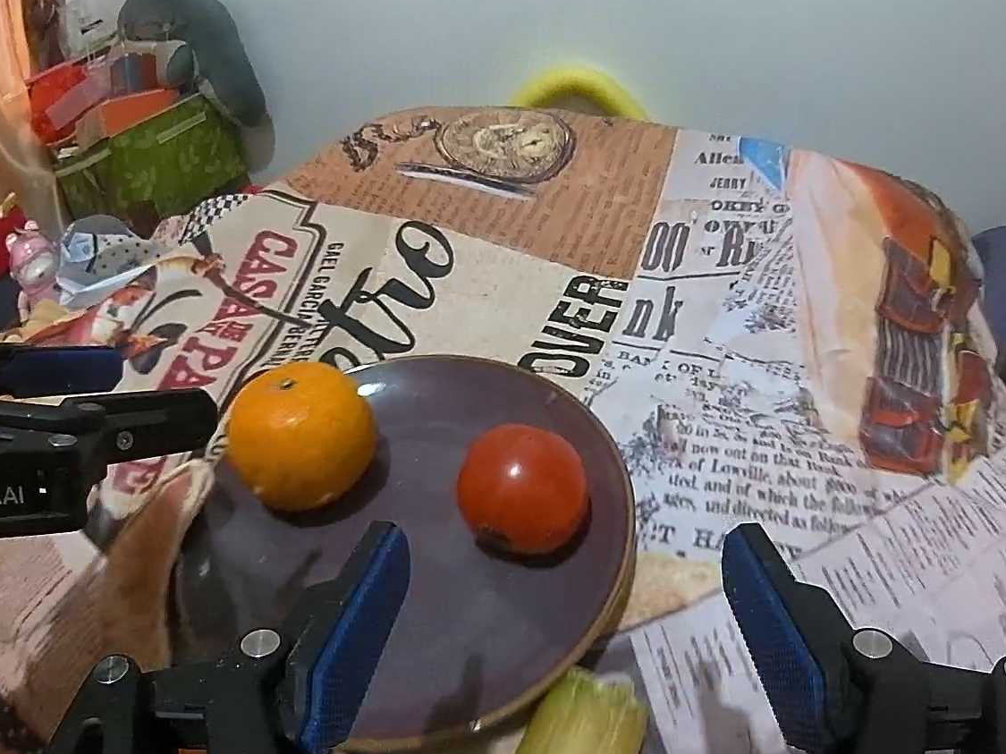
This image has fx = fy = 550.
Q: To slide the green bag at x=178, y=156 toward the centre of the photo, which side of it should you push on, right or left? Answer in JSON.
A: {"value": "left"}
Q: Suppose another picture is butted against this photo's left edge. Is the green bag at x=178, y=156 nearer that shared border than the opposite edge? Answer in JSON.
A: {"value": "yes"}
